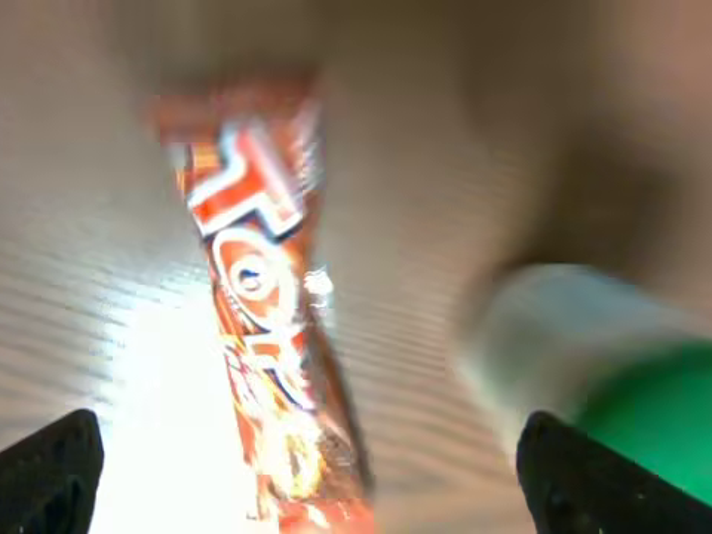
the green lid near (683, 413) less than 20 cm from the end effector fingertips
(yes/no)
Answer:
yes
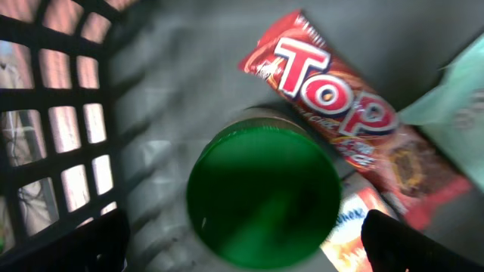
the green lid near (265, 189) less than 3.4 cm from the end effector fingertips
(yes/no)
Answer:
yes
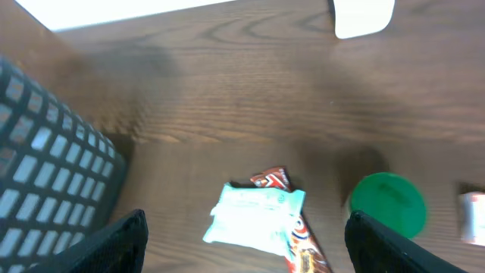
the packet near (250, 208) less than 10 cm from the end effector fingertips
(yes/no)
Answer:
no
